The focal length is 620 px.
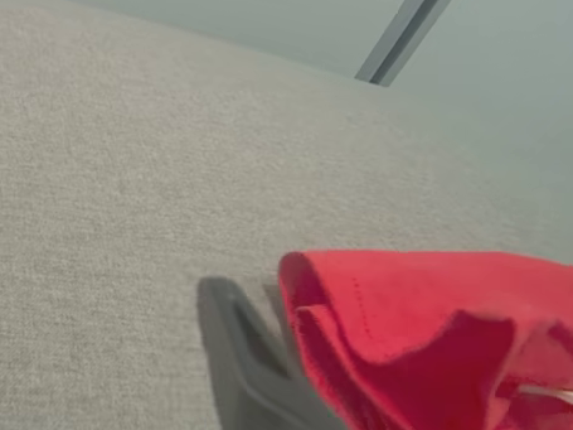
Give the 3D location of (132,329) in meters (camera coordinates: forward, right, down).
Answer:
(0.194, -0.047, 0.037)

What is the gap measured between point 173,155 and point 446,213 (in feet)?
0.531

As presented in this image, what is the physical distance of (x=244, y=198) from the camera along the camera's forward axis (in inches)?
11.06

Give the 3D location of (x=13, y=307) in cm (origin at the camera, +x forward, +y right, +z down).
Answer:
(17.4, -7.9, 2.8)

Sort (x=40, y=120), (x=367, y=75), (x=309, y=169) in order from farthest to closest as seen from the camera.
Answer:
(x=367, y=75), (x=309, y=169), (x=40, y=120)

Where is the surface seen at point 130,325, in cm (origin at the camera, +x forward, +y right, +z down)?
(19.4, -4.8, 3.5)

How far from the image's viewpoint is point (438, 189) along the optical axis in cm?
39.4

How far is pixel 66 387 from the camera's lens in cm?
16.6

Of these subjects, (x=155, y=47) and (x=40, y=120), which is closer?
(x=40, y=120)

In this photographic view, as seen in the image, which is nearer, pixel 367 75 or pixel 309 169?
pixel 309 169

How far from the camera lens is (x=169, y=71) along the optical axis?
0.356 metres

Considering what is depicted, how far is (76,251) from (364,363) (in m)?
0.097

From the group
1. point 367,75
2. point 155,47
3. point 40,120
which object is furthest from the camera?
point 367,75

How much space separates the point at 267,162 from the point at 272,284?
0.089m

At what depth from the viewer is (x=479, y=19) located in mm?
939

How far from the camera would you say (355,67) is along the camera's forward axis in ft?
2.974

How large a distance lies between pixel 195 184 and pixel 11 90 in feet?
0.302

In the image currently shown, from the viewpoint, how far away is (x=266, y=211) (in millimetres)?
281

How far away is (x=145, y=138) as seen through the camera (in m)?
0.279

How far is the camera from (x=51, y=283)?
18.8 centimetres

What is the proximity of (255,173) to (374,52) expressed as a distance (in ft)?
2.119

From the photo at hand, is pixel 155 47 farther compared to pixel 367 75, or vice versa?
pixel 367 75

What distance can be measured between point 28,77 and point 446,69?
0.791 m
